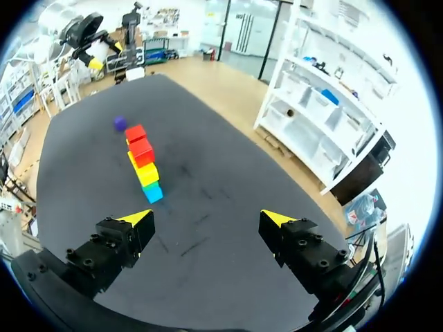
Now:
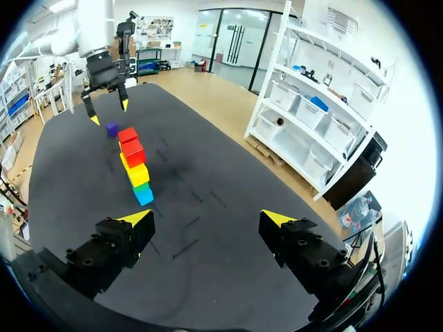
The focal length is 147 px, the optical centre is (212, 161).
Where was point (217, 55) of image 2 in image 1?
[225, 44]
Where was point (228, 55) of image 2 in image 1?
[237, 44]
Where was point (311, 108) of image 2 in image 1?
[322, 101]
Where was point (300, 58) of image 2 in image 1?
[310, 49]
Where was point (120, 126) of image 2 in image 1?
[128, 120]
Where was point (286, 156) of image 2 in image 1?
[296, 148]
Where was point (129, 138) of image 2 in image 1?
[137, 137]
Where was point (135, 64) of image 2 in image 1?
[142, 54]
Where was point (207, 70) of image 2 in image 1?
[216, 59]
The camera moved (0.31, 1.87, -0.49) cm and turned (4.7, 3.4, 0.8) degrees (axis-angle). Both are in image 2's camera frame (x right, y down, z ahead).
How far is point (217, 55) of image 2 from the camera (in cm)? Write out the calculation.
Match in image 1: (225, 44)
Lens distortion: too large to triangulate
Depth ≈ 307.9 cm
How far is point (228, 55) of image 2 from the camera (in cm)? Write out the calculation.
Match in image 1: (237, 44)
Lens distortion: too large to triangulate
Depth ≈ 288.3 cm
